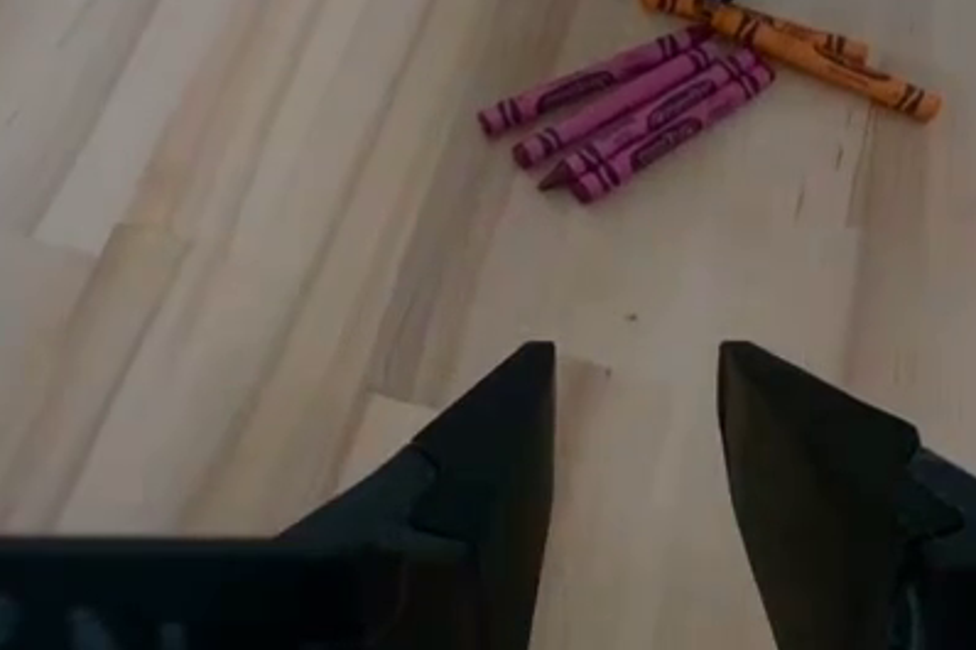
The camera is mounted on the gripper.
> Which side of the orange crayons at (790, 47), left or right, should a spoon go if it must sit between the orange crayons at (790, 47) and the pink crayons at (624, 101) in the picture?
left
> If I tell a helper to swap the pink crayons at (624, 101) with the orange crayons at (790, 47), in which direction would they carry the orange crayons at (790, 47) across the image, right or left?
left
